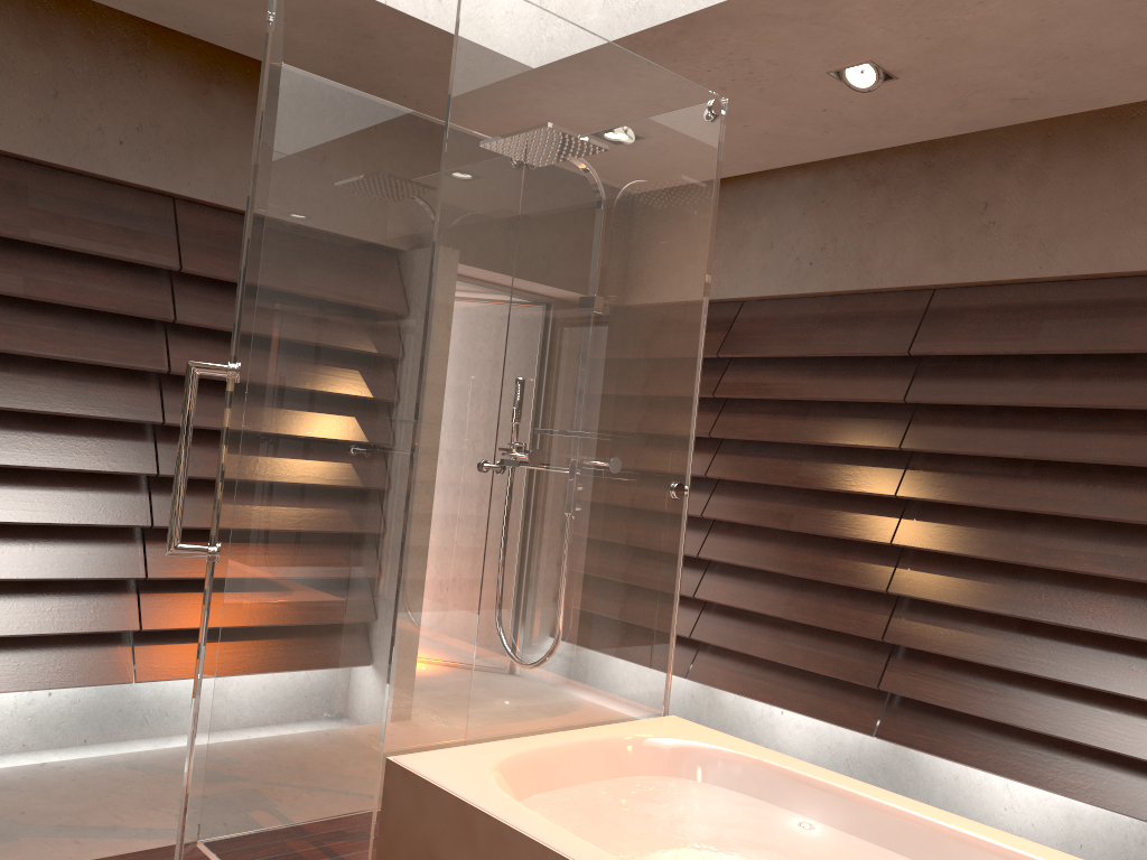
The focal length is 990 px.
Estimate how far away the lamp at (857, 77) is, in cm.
323.4
